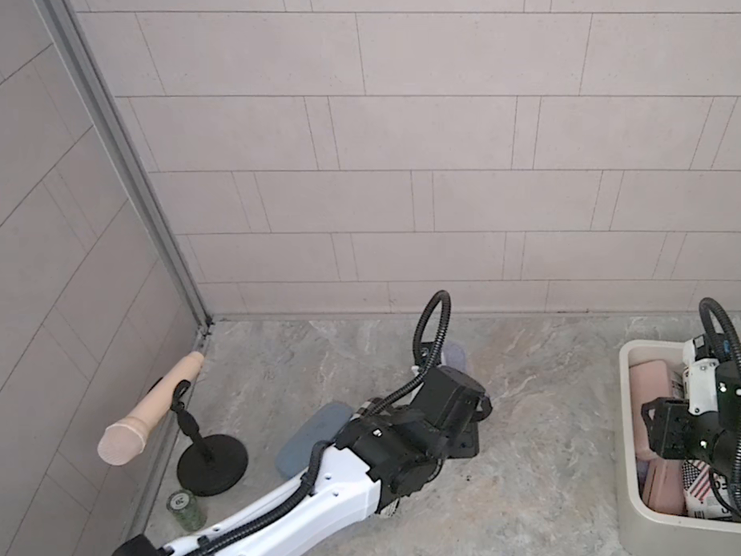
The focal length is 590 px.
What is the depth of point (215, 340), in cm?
118.6
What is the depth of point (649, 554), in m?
0.902
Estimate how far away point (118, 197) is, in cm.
98.3
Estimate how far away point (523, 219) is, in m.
1.099
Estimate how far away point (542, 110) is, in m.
0.939
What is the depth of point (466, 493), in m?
0.964
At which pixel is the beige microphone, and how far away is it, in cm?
(122, 441), 72.9 cm
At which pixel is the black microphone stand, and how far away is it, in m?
(211, 465), 0.970 m
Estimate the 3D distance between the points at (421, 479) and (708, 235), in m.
0.819
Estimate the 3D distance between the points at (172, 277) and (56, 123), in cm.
34.3
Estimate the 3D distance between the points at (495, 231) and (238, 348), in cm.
55.3
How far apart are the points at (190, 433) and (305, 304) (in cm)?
42.3
